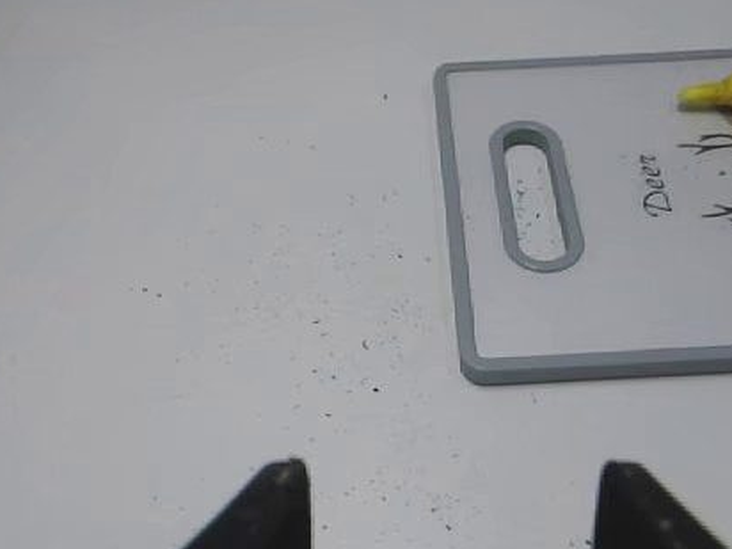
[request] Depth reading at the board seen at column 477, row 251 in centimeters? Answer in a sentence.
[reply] The board seen at column 477, row 251 is at a depth of 42.4cm.
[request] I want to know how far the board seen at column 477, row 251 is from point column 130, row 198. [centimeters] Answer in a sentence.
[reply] The distance from the board seen at column 477, row 251 to point column 130, row 198 is 18.5cm.
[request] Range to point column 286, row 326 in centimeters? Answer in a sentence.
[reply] Measured from the camera, point column 286, row 326 is 41.0cm away.
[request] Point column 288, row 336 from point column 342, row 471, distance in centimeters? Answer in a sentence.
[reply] A string stretched from point column 288, row 336 to point column 342, row 471 would measure 7.5cm.
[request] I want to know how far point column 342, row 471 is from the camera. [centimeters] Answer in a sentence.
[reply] The camera sees point column 342, row 471 at a depth of 36.0cm.
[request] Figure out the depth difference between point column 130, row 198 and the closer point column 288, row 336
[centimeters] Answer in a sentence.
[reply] Seen from the camera, point column 130, row 198 lies further off than point column 288, row 336 by about 6.5cm.
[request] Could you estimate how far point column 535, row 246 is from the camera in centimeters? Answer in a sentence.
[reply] Looking through the camera, point column 535, row 246 is about 42.4cm away.
